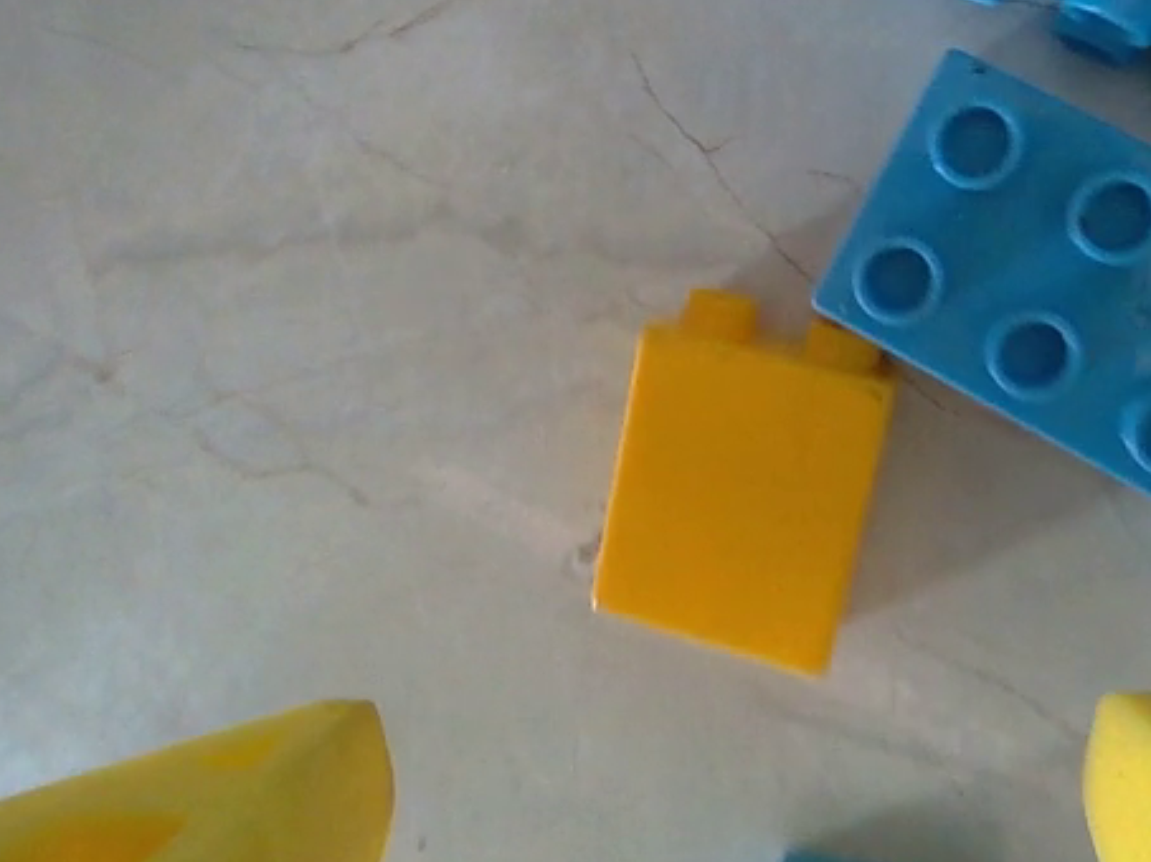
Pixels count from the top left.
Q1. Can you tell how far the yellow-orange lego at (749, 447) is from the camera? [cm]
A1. 12.1 cm

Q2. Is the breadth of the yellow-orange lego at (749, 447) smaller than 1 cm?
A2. no

